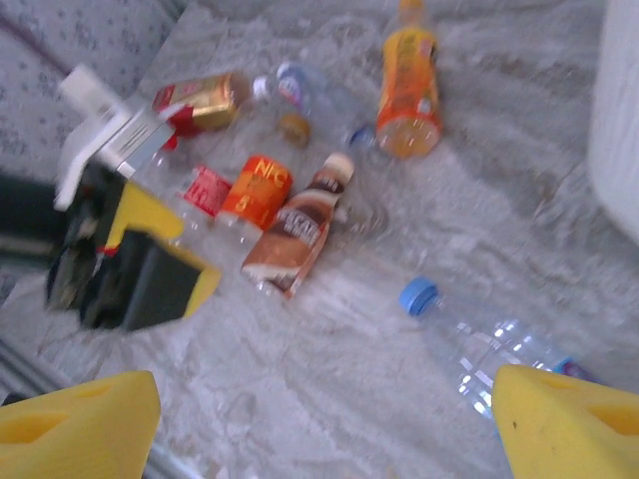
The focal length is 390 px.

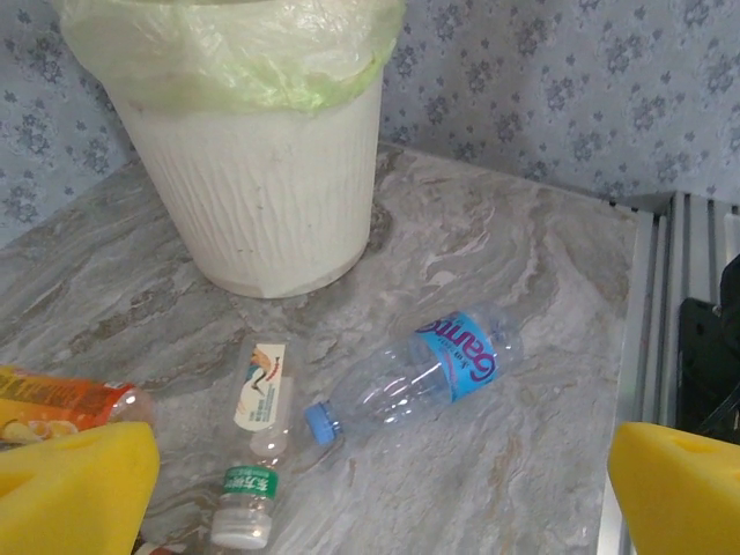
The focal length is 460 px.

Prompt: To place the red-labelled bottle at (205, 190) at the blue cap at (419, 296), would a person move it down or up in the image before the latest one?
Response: Down

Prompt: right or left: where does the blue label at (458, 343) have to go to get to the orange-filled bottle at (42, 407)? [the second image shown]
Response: Left

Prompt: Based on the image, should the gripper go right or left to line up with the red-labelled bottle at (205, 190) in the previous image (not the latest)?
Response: Left

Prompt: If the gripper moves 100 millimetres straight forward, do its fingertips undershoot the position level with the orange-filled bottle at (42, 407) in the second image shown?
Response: Yes

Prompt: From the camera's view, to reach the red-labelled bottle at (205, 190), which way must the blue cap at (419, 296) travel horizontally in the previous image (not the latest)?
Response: Left

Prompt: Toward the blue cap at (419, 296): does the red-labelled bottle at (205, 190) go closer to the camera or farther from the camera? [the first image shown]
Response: Closer

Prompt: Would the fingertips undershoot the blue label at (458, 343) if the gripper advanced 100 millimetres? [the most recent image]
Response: Yes

